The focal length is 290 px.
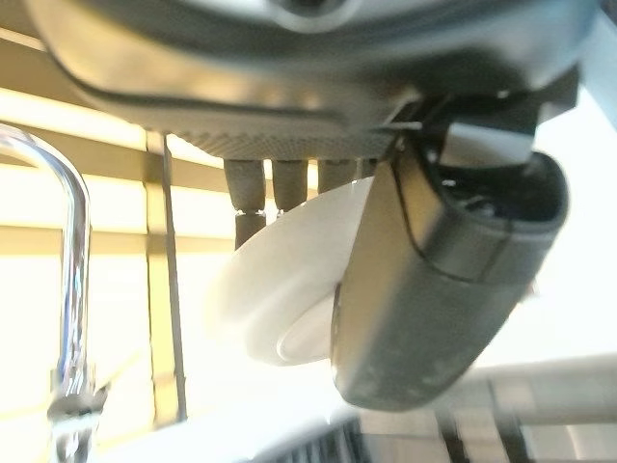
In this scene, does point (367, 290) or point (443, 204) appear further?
point (367, 290)

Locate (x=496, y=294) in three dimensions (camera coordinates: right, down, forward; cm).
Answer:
(3.8, 1.0, 6.2)

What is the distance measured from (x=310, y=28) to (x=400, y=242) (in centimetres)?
4.1

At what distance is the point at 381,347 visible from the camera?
0.080 metres

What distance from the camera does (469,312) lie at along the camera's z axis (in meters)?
0.066

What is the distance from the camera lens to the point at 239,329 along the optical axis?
0.409ft

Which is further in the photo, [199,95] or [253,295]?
[253,295]

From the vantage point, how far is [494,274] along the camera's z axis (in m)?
0.058

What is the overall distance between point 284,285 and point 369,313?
0.154 ft

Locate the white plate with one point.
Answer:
(281,290)

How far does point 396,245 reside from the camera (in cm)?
6.4

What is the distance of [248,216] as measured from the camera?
14.5 centimetres

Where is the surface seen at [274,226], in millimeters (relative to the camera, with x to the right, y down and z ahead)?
(-17, -8, 116)

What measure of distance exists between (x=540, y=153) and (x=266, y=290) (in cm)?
9.5

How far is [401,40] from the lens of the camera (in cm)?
4.6

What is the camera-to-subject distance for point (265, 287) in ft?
0.386
